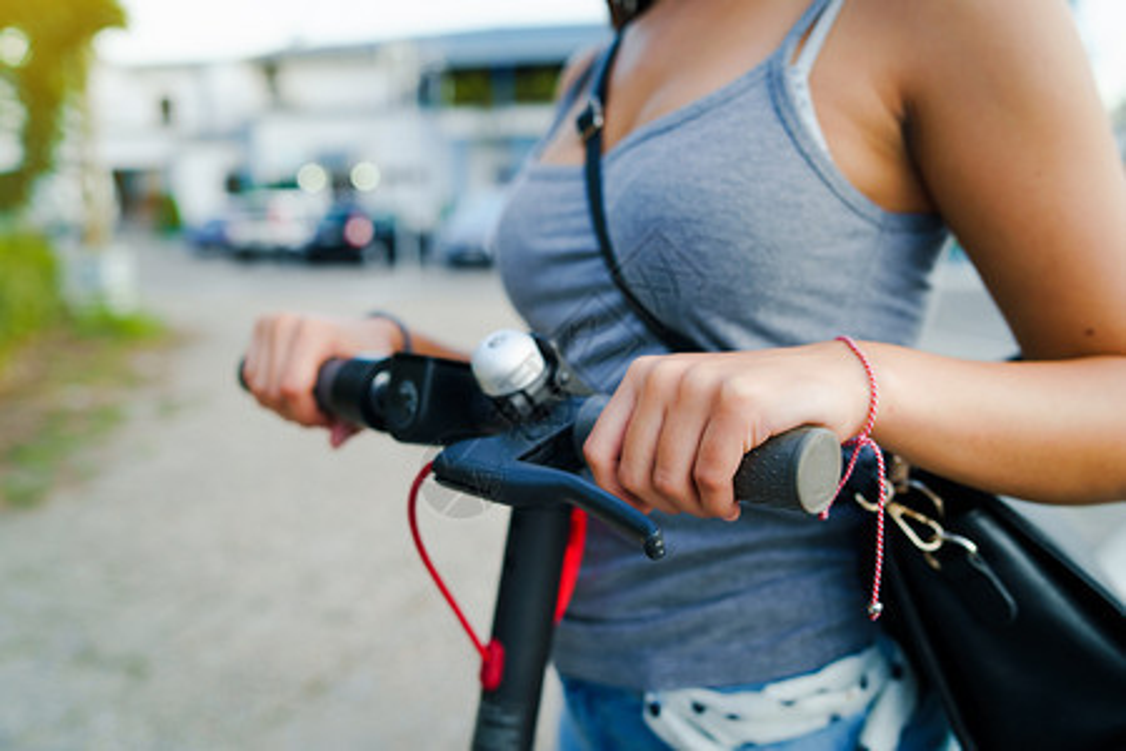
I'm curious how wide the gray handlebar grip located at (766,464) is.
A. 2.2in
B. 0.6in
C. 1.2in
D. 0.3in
C.
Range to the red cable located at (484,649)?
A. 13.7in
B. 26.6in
B.
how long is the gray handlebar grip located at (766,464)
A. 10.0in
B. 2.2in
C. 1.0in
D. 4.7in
D.
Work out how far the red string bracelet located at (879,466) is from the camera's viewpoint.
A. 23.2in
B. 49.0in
A.
